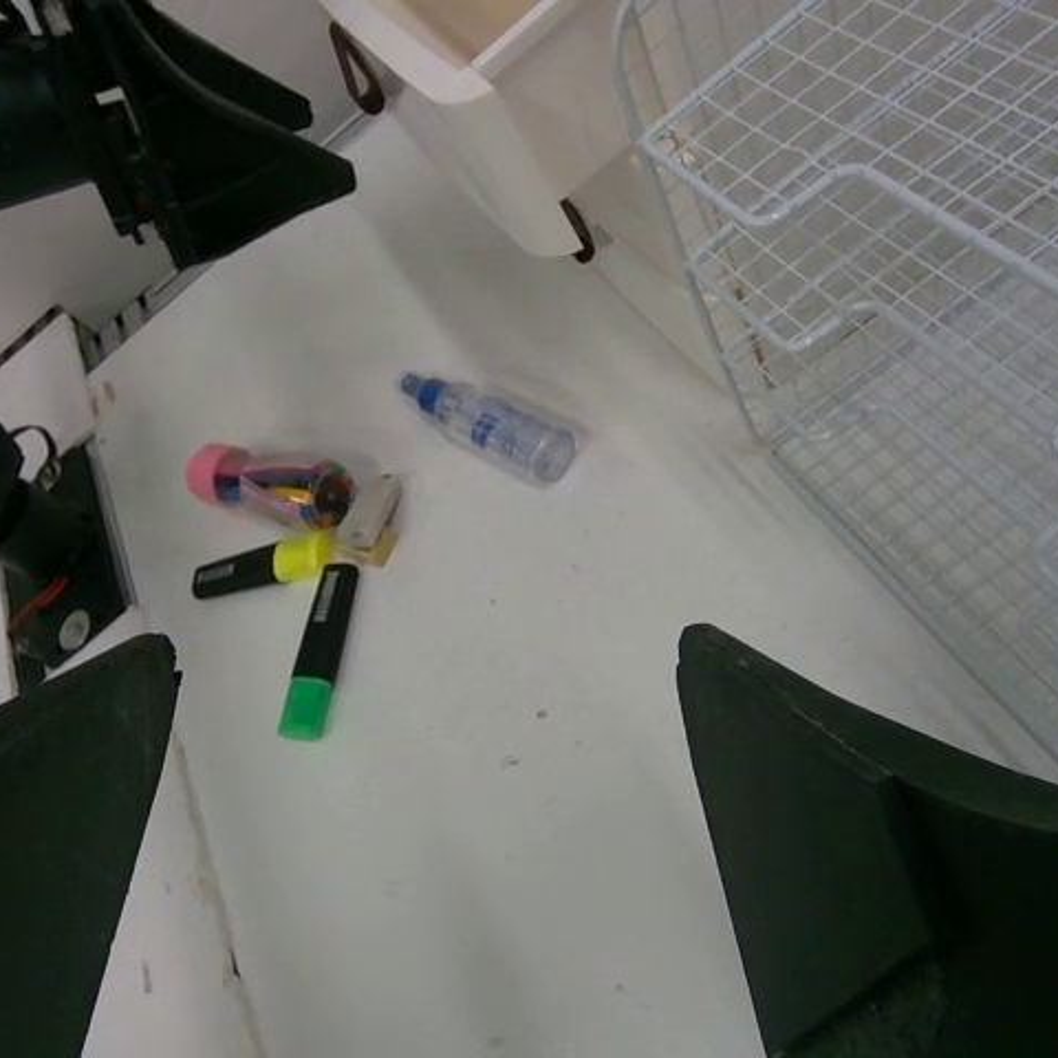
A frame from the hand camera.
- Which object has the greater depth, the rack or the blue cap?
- the blue cap
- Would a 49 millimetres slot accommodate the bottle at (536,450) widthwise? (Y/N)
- Y
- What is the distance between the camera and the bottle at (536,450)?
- 471 millimetres
